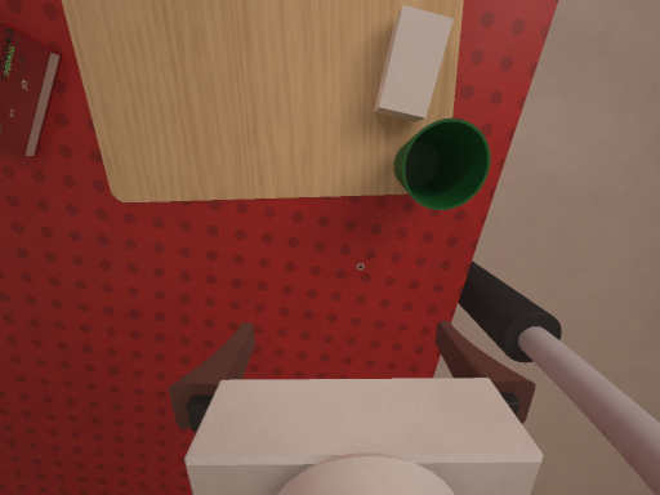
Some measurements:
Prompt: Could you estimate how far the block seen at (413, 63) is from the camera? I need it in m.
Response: about 0.300 m

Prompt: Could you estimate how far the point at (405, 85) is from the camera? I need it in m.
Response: about 0.306 m

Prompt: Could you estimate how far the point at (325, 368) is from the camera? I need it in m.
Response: about 0.459 m

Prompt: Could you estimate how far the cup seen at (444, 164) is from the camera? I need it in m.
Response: about 0.350 m

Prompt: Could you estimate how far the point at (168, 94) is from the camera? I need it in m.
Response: about 0.334 m

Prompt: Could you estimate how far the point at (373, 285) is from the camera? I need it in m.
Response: about 0.416 m

